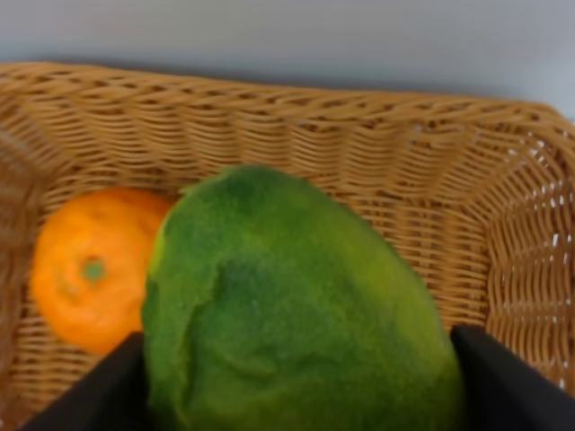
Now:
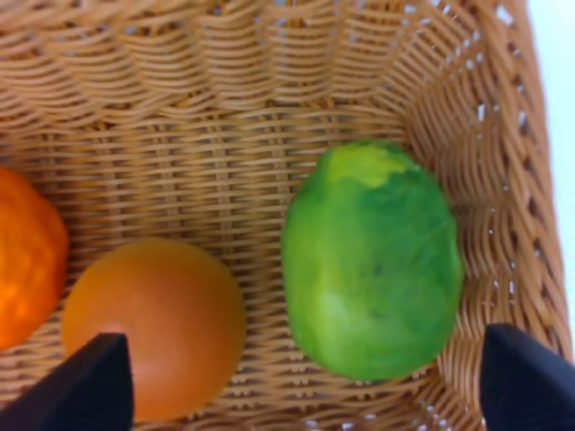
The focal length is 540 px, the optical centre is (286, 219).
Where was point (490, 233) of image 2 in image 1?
[548, 338]
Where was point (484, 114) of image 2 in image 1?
[558, 241]
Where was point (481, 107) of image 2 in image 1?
[555, 235]
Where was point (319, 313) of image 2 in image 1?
hidden
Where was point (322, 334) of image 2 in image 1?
hidden
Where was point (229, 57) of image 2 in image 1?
[364, 156]
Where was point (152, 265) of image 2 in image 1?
hidden
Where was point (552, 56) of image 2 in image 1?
out of view
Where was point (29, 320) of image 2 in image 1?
hidden
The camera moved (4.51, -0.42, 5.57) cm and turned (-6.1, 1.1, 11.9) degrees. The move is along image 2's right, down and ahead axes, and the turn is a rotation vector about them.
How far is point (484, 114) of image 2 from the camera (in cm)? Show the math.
In image 1: (558, 241)
Lens distortion: small
Corrected for the turn = (558, 241) rotated by (6.1, -1.1, -11.9) degrees = (540, 128)
Parallax in x = 540 − 484 = 56 px
Pixels from centre = 540 − 286 = 254 px
Depth = (focal length × move right − pixels from centre × move ahead) / parallax = (540 × 4.51 − 254 × 5.57) / 56 = (2435.4 − 1414.78) / 56 = 1020.62 / 56 = 18.2 cm
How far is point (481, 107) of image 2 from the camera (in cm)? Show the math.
In image 1: (555, 235)
Lens distortion: small
Corrected for the turn = (555, 235) rotated by (6.1, -1.1, -11.9) degrees = (536, 123)
Parallax in x = 536 − 481 = 55 px
Pixels from centre = 536 − 286 = 250 px
Depth = (focal length × move right − pixels from centre × move ahead) / parallax = (540 × 4.51 − 250 × 5.57) / 55 = (2435.4 − 1392.5) / 55 = 1042.9 / 55 = 19.0 cm
